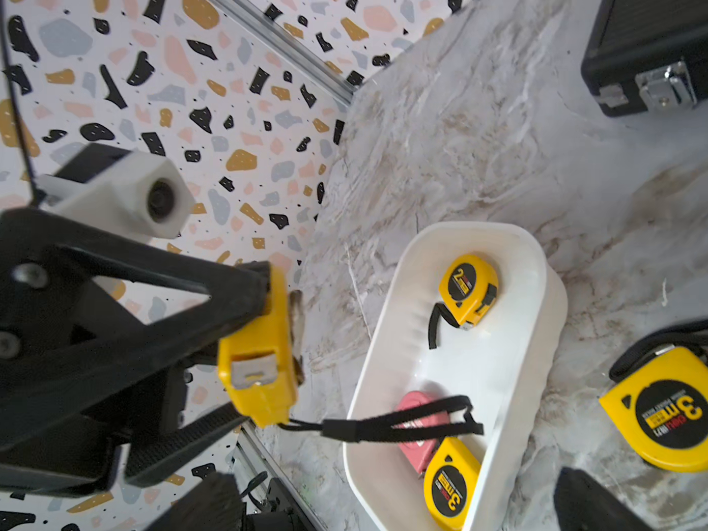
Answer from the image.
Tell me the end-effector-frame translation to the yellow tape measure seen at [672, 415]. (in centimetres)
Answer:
right: 15.1, down: 5.4, forward: 8.0
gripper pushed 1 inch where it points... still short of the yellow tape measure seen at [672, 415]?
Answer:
Yep.
